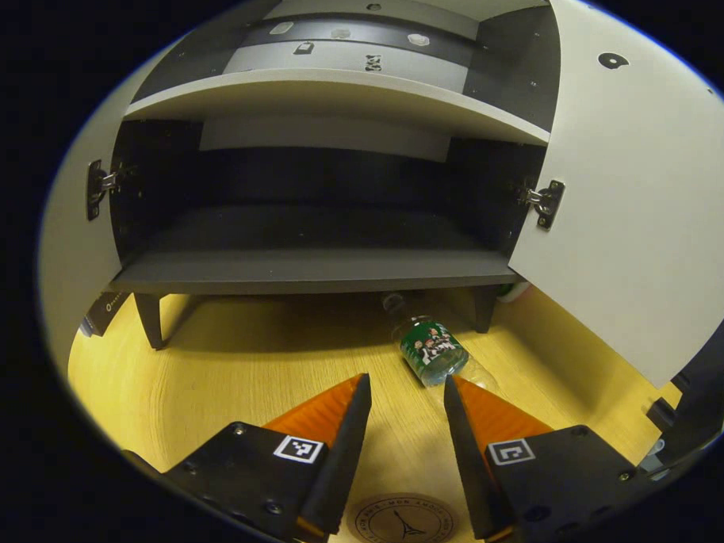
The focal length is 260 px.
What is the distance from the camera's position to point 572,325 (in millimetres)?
325

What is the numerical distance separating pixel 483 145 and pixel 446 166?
0.109 m

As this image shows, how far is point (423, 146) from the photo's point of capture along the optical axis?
400mm

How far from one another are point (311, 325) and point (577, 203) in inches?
13.28

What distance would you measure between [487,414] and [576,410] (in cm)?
24.0

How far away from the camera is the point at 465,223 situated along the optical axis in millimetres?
364

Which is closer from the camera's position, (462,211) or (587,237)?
(587,237)

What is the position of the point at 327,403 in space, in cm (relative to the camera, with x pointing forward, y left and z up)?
(11.1, 2.1, -7.4)

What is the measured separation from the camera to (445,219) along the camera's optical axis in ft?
1.304

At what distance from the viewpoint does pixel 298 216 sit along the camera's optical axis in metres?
0.342

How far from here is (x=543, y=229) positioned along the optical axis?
20.8cm

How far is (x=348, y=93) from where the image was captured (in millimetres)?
174

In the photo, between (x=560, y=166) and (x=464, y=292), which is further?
(x=464, y=292)

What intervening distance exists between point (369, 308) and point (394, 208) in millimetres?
201

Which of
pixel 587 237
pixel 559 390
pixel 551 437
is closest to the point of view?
pixel 551 437

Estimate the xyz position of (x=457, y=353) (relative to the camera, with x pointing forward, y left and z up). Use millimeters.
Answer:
(206, -84, -86)

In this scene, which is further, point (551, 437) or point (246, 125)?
point (246, 125)

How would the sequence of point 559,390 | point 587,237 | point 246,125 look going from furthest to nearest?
point 246,125, point 559,390, point 587,237

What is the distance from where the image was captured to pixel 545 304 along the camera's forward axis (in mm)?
385

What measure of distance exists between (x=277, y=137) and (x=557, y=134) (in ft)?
1.328

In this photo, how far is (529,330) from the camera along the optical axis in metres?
0.321

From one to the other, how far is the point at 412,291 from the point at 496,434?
0.330 m

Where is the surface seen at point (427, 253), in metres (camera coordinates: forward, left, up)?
(0.273, -0.072, 0.023)
